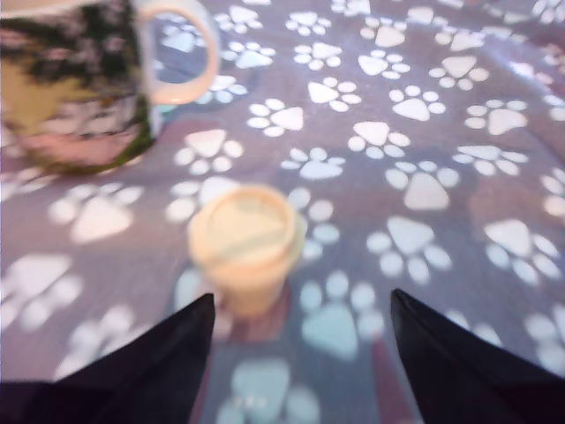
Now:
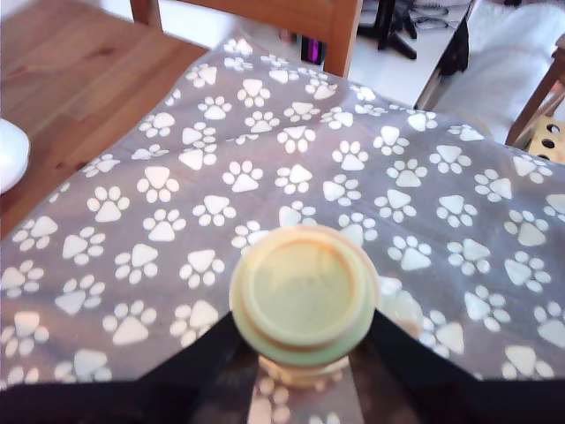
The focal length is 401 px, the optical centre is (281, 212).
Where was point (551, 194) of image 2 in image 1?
[413, 7]
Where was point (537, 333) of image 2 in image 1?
[392, 111]
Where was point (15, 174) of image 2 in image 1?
out of view
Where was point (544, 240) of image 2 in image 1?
[404, 39]
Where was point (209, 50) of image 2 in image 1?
out of view
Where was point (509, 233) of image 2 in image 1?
[366, 36]
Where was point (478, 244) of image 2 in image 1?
[331, 45]
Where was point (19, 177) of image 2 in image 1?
out of view
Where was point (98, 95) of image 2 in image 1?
out of view
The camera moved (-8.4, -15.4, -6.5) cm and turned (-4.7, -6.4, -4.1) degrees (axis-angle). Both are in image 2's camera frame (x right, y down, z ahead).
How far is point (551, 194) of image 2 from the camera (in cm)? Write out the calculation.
Match in image 1: (413, 7)
Lens distortion: small
Corrected for the turn = (413, 7) rotated by (4.7, 6.4, 4.1) degrees = (490, -35)
Parallax in y = -35 − 194 = -229 px
Pixels from centre = -35 − 212 = -247 px
Depth = (focal length × move down − pixels from centre × move ahead) / parallax = (401 × (-15.4) − (-247) × (-6.5)) / (-229) = (-6175.4 − 1605.5) / (-229) = -7780.9 / (-229) = 34.0 cm
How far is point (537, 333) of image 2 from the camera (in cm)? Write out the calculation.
Match in image 1: (392, 111)
Lens distortion: small
Corrected for the turn = (392, 111) rotated by (4.7, 6.4, 4.1) degrees = (454, 81)
Parallax in y = 81 − 333 = -252 px
Pixels from centre = 81 − 212 = -131 px
Depth = (focal length × move down − pixels from centre × move ahead) / parallax = (401 × (-15.4) − (-131) × (-6.5)) / (-252) = (-6175.4 − 851.5) / (-252) = -7026.9 / (-252) = 27.9 cm
